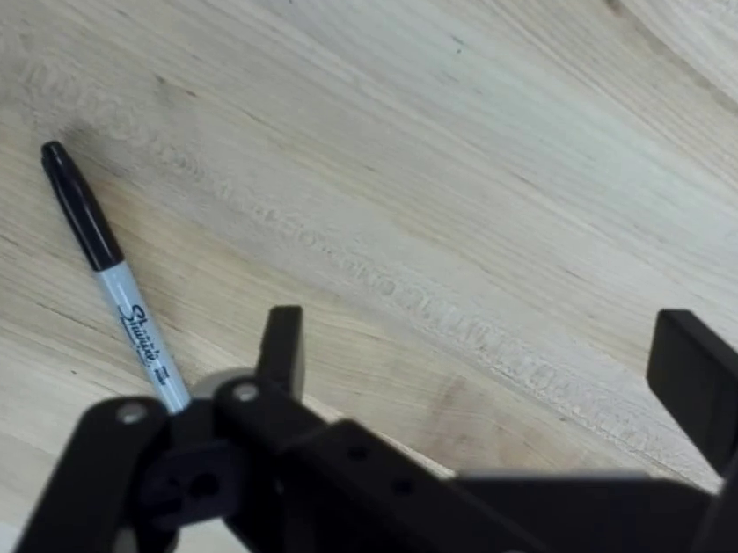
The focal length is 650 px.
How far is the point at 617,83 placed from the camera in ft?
0.825

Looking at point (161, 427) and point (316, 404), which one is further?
point (316, 404)

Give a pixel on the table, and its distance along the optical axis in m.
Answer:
[425, 175], 0.259 m

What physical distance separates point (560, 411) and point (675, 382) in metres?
0.157

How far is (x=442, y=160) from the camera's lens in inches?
10.15

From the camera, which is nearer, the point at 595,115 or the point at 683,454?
the point at 595,115

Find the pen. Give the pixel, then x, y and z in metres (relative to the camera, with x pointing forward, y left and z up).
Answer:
[117, 284], at (0.257, 0.101, -0.003)

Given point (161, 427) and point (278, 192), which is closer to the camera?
point (161, 427)

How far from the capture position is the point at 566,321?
0.285 meters

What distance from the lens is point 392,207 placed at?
263mm

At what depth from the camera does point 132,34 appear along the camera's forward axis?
0.235 m

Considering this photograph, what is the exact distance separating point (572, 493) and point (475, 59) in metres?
0.190

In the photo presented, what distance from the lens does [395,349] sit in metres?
0.285

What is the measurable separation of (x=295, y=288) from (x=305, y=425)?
169 mm

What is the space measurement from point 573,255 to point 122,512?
227 millimetres

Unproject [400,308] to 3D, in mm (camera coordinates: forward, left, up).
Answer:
(278, -14, -14)

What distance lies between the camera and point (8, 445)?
0.290m

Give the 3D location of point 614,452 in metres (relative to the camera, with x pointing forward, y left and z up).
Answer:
(0.310, -0.116, -0.083)

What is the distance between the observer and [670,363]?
0.499 ft
